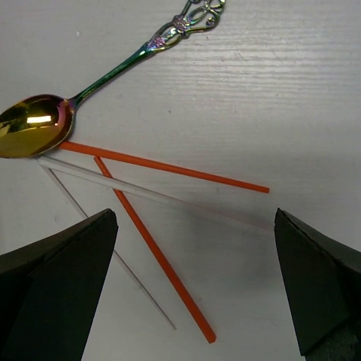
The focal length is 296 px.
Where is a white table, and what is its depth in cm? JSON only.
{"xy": [343, 90], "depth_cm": 20.2}
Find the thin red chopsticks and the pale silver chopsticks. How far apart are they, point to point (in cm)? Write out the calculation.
Thin red chopsticks: pixel (166, 168), depth ≈ 23.2 cm
Pale silver chopsticks: pixel (140, 190), depth ≈ 23.9 cm
Gap across the image ≈ 2.8 cm
Depth gap = 23.9 − 23.2 = 0.7 cm
Distance = √(gap across the image² + depth gap²) = √(2.8² + 0.7²) = 2.9 cm
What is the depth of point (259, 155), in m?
0.220
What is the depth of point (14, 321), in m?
0.071
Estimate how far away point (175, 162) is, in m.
0.231
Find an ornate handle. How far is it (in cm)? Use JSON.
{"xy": [106, 75], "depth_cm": 21.9}
